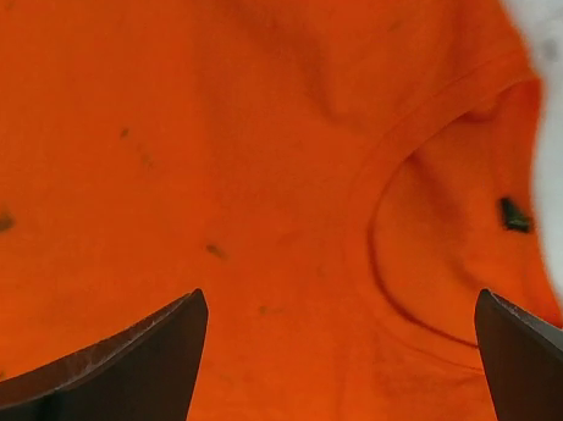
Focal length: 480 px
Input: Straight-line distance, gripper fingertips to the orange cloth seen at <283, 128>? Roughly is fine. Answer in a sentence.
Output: From the end effector fingertips to the orange cloth seen at <283, 128> it is 6 in.
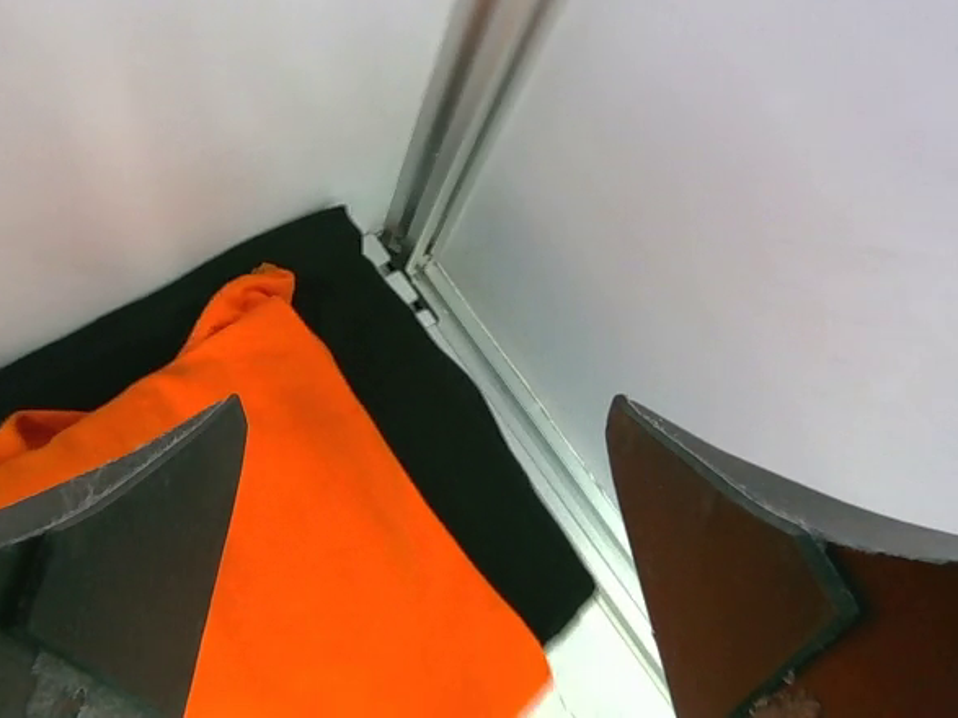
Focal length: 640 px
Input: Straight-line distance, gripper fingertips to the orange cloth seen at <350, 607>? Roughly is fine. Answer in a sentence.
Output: From the end effector fingertips to the orange cloth seen at <350, 607> it is 6 in.
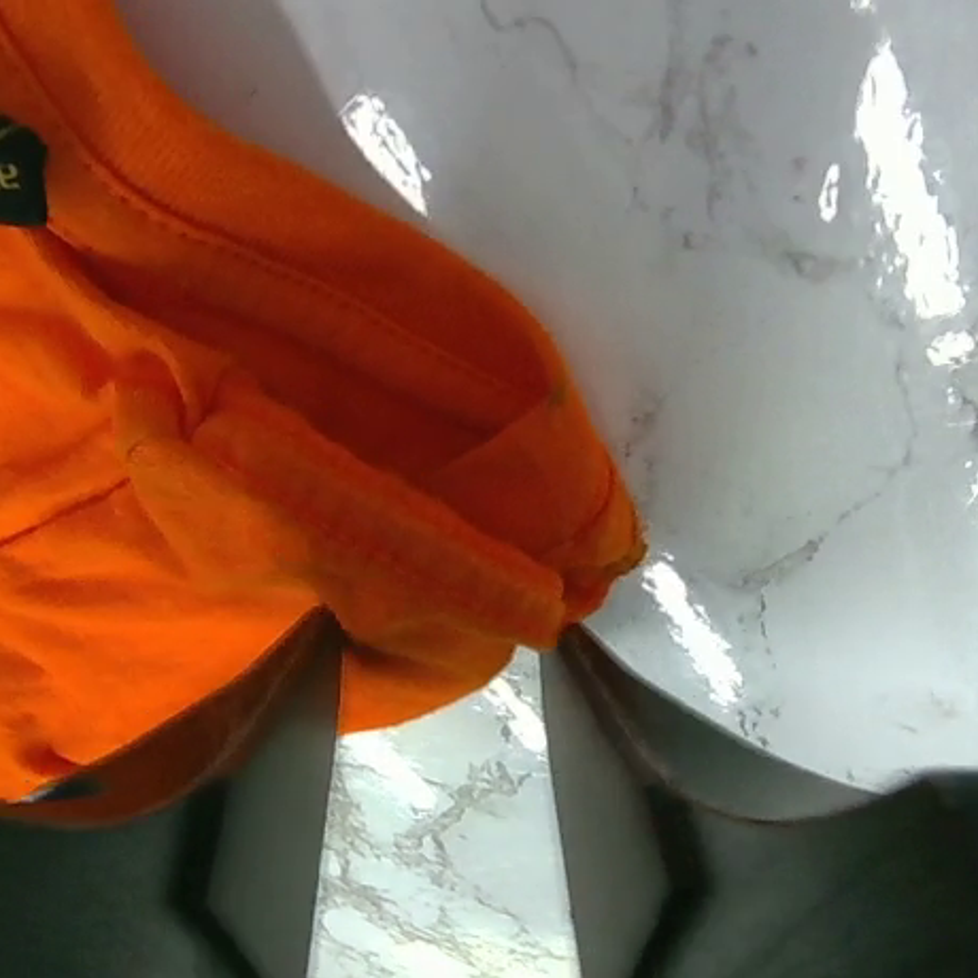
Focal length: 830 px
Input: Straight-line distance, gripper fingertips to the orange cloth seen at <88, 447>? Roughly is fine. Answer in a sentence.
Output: From the end effector fingertips to the orange cloth seen at <88, 447> it is 3 in.
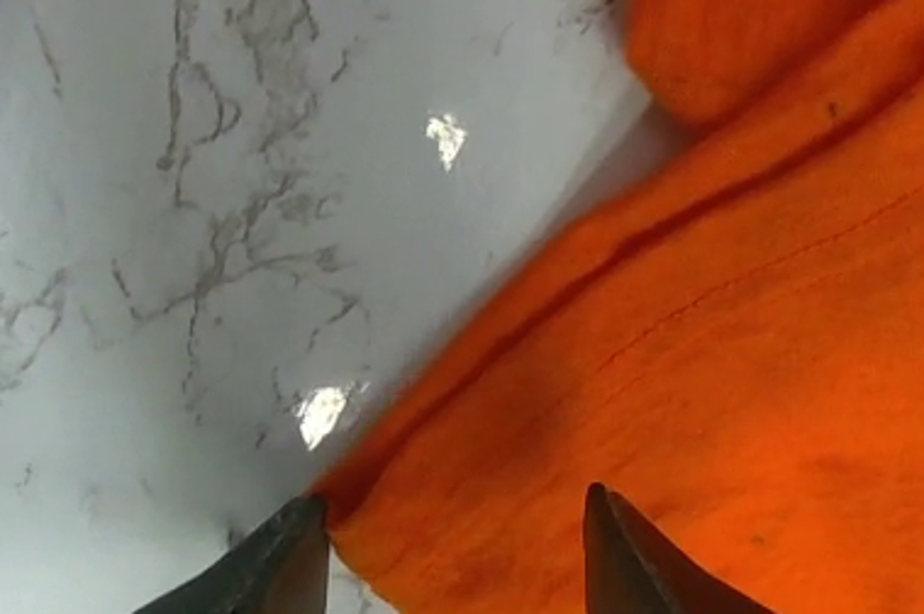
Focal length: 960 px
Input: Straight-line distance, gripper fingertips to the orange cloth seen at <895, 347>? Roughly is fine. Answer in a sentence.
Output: From the end effector fingertips to the orange cloth seen at <895, 347> it is 3 in.
